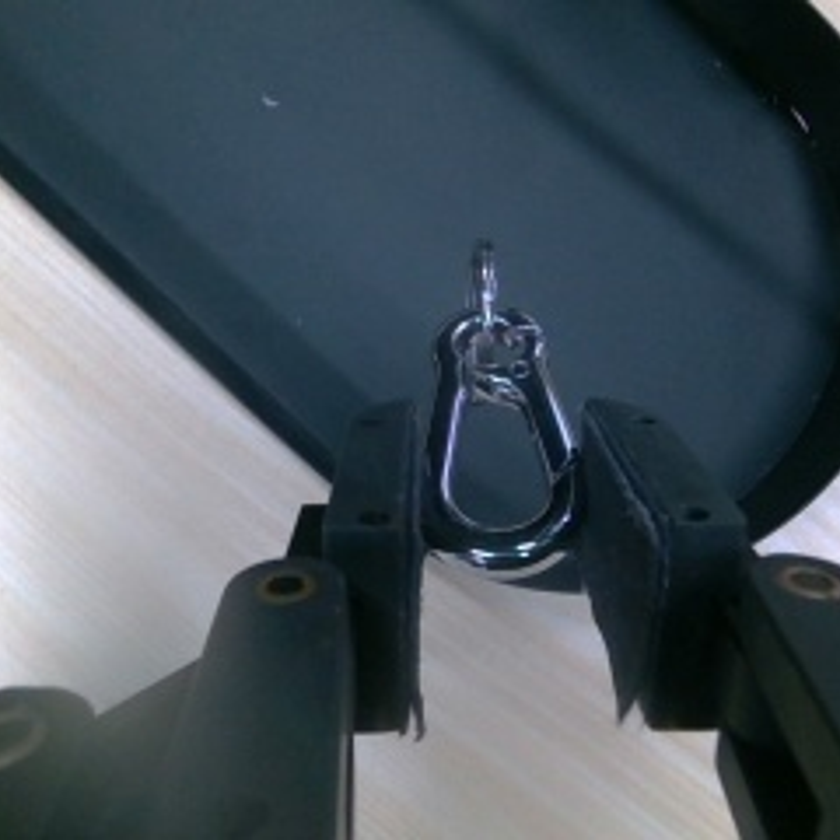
Is the width of the small silver carabiner clip under 3 cm?
yes
i want the small silver carabiner clip near (488,344) where the black oval tray near (278,148) is. how far left/right, up/down and forward/back in camera terms? Use centimeters. Positive means left and down and forward.
(5, -6, 8)
